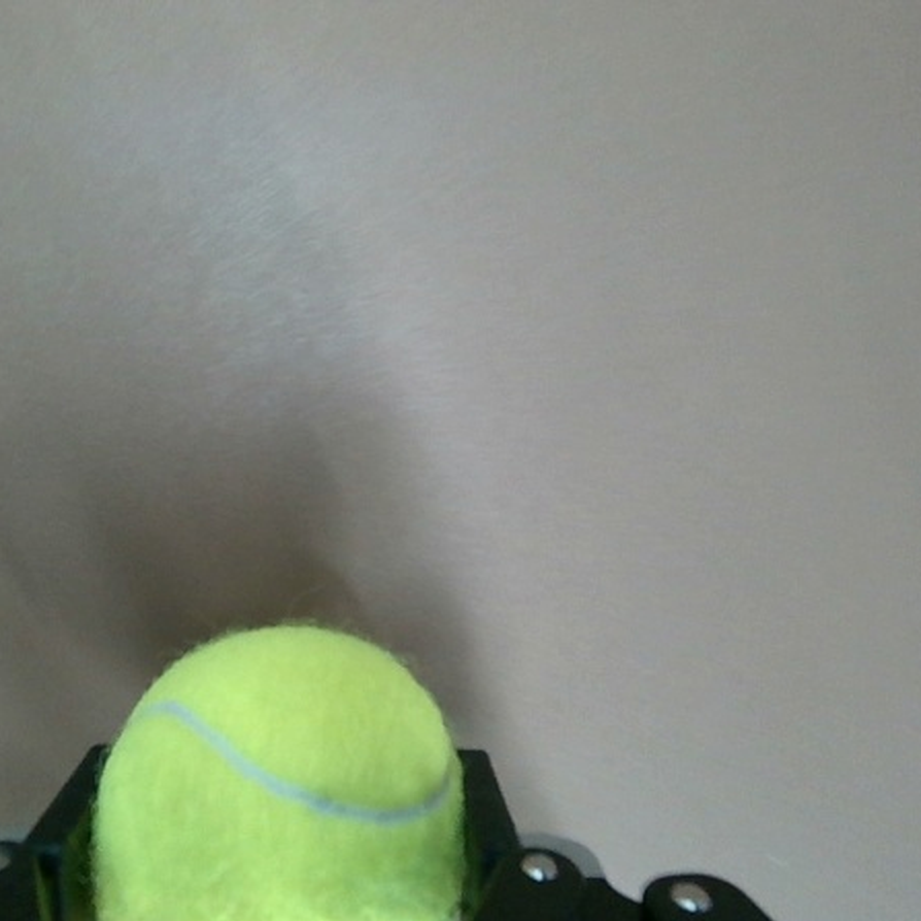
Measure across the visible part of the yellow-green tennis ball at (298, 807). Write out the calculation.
True size ~ 6.0 cm
Edge pixels: (97, 807), (460, 807)
Size in the image = 460 - 97 = 363 px
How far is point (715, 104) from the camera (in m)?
0.180
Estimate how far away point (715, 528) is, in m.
0.193
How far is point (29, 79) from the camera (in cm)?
16.6
